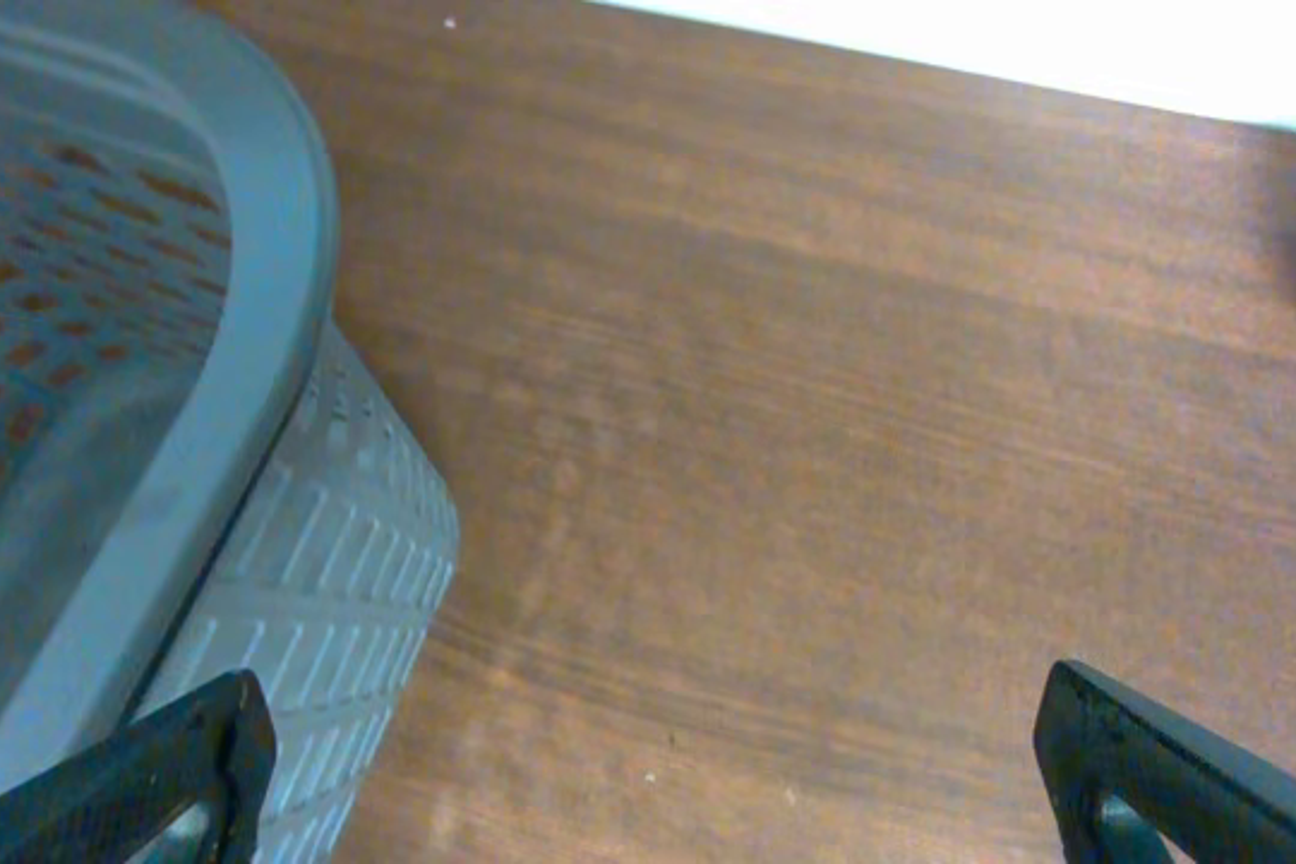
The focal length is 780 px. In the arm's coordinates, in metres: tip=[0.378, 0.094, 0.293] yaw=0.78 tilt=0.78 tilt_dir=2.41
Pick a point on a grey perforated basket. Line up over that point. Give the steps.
Grey perforated basket: pixel (106, 411)
Where the gripper would land: (694, 698)
Offset right in the image ≈ -0.310 m
Offset up in the image ≈ 0.140 m
Image right, in the arm's axes = (cos(yaw), sin(yaw)) = (cos(0.78), sin(0.78)) = (0.711, 0.703)
Image up, in the arm's axes = (-sin(yaw), cos(yaw)) = (-0.703, 0.711)
Move = offset right × image right + offset up × image up = -0.310 × (0.711, 0.703) + 0.140 × (-0.703, 0.711) = (-0.319, -0.118) m
Target = tip + move = (0.378, 0.094) + (-0.319, -0.118) = (0.059, -0.024) m
Length of the move = √((-0.319)² + (-0.118)²) = 0.340 m
Lined up before the move (within 0.02 m)? 0.340 ≥ 0.02, so no
